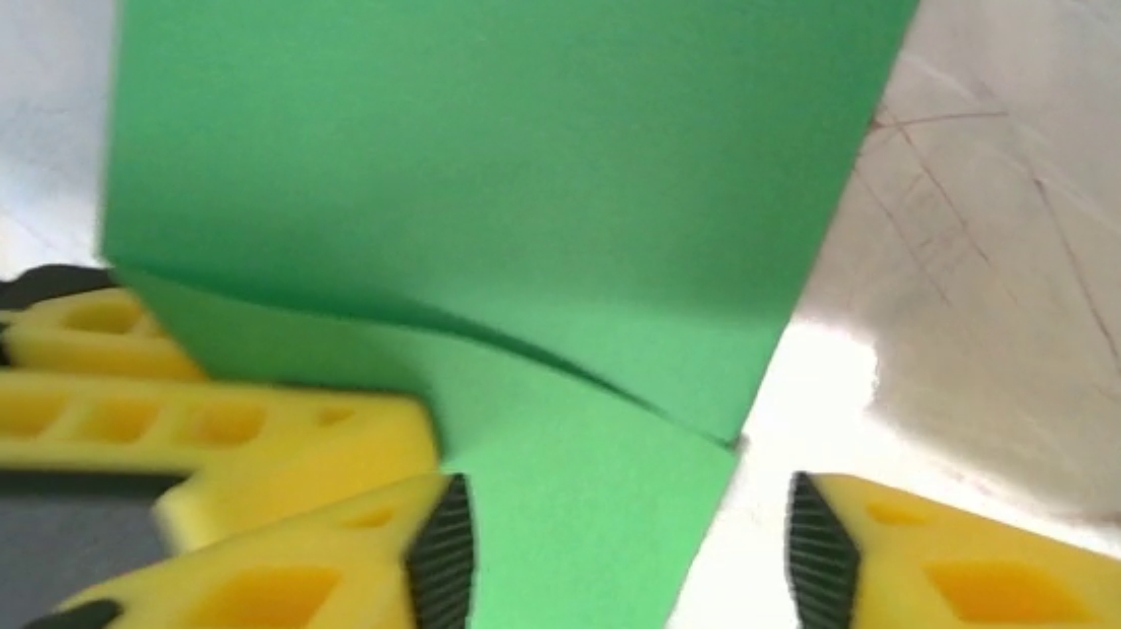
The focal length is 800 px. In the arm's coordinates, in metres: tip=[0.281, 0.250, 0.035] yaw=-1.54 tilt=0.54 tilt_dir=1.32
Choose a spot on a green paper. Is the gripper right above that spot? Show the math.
Green paper: pixel (598, 496)
Spot straight below the gripper: (724, 403)
Gap right in the picture ≈ -0.021 m
Gap up in the picture ≈ -0.022 m
Picture right, in the arm's axes = (cos(yaw), sin(yaw)) = (cos(-1.54), sin(-1.54)) = (0.031, -1.000)
Picture up, in the arm's axes = (-sin(yaw), cos(yaw)) = (1.000, 0.031)
Move = gap right × picture right + gap up × picture up = -0.021 × (0.031, -1.000) + (-0.022) × (1.000, 0.031) = (-0.023, 0.020) m
Goal = tip + move = (0.281, 0.250) + (-0.023, 0.020) = (0.258, 0.270) m
Distance to move = √((-0.023)² + 0.020²) = 0.030 m
Lined up (within 0.02 m)? 0.030 ≥ 0.02, so no
